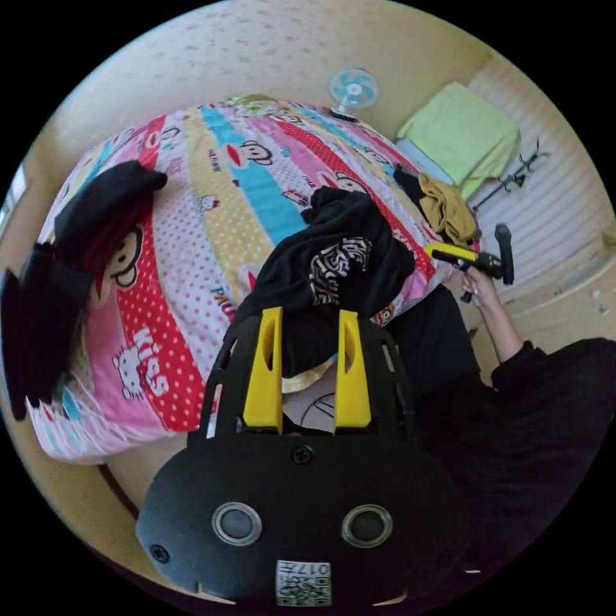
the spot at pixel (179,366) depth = 226 mm
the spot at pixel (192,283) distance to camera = 267 mm
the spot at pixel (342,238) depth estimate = 328 mm
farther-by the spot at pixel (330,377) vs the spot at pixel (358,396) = 853 mm
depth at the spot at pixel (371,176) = 566 mm
